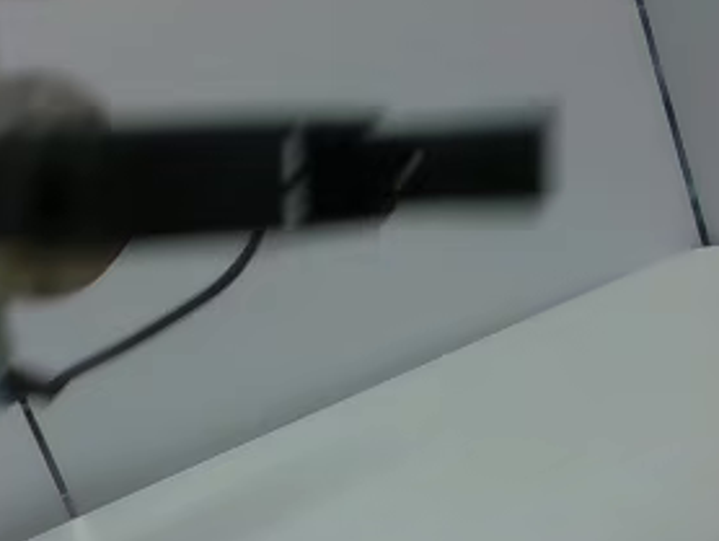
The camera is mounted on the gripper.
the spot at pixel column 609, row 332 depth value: 84 cm
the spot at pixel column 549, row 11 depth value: 87 cm
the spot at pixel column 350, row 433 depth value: 82 cm
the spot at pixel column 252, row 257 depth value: 85 cm
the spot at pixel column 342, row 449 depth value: 80 cm
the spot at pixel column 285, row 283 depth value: 86 cm
